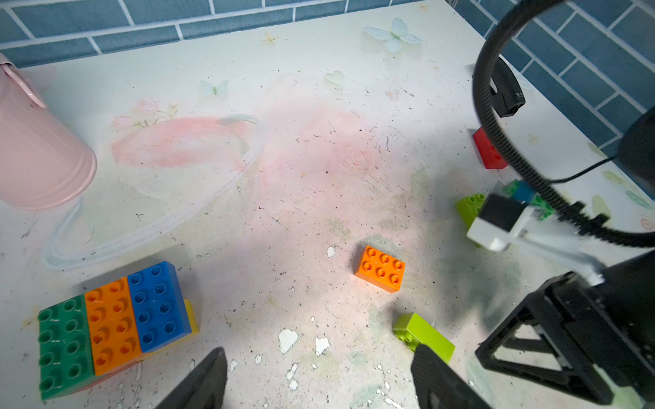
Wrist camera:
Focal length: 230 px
Q: Does the orange brick @ (380,270) measure less than 100 millimetres from side to side?
(1) No (2) Yes
A: 2
Q: Calculate the distance from the orange brick @ (380,270) to the lime-green studded plastic brick @ (412,330).
(1) 104 millimetres (2) 178 millimetres (3) 61 millimetres
A: 3
Q: How far back from the lens is the lime-green studded plastic brick @ (412,330)?
(1) 226 millimetres (2) 122 millimetres (3) 419 millimetres
A: 1
